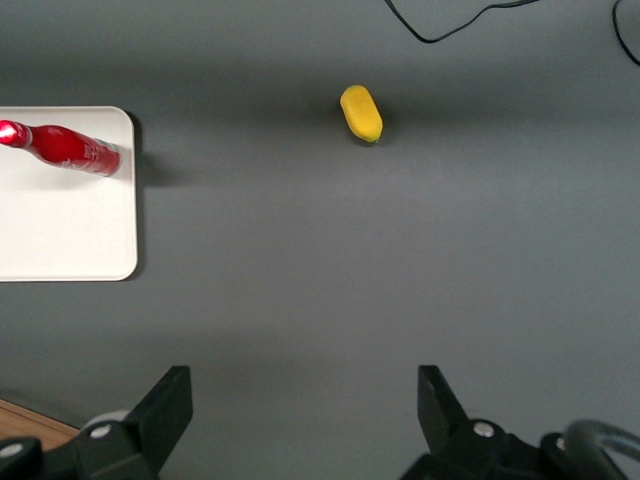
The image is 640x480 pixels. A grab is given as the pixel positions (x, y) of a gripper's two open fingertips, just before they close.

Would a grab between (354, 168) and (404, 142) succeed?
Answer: No

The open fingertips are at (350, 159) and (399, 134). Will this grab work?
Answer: No

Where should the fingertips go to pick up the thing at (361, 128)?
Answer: [[341, 126], [379, 108]]

